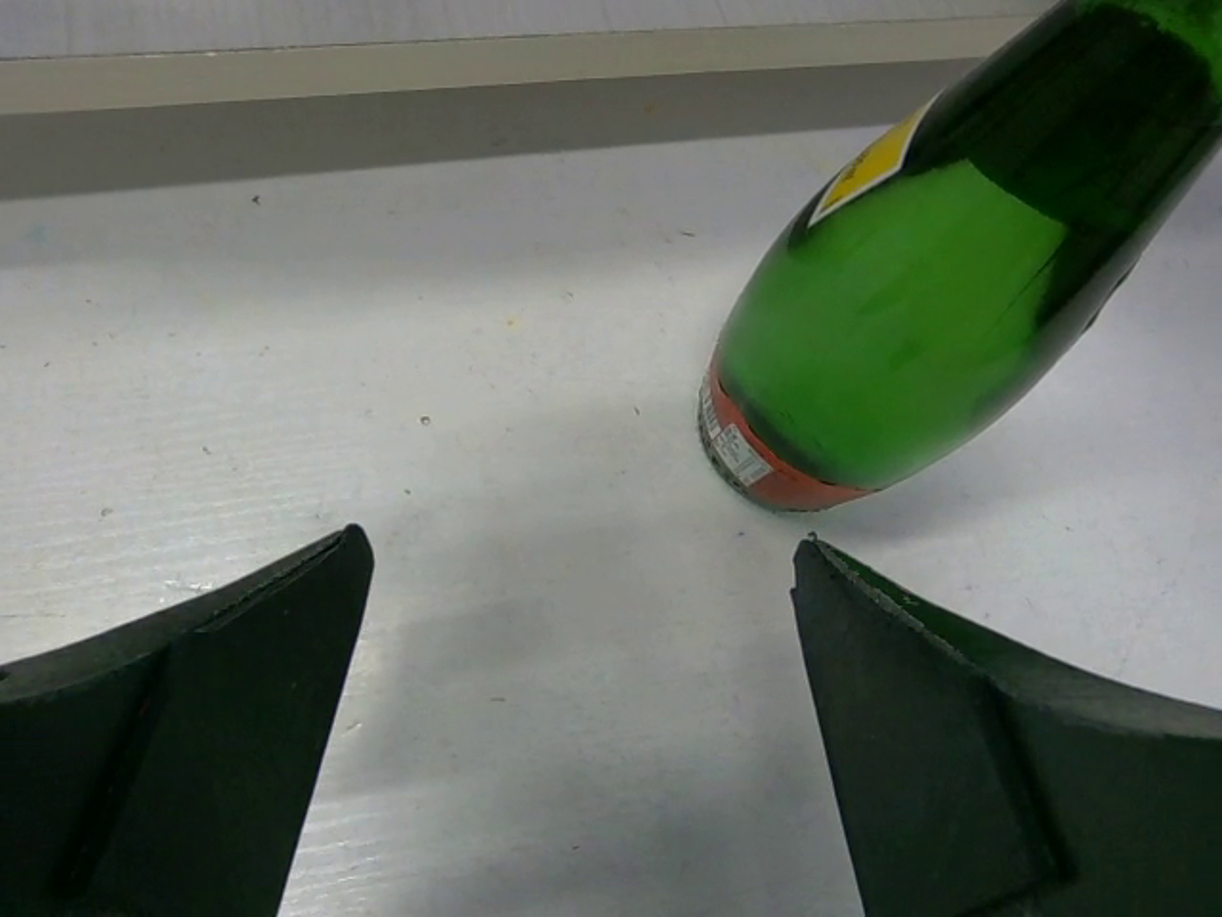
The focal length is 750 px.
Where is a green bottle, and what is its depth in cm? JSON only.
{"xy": [951, 262], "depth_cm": 13.6}
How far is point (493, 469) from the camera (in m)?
0.223
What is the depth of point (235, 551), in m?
0.201
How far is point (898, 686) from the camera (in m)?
0.096
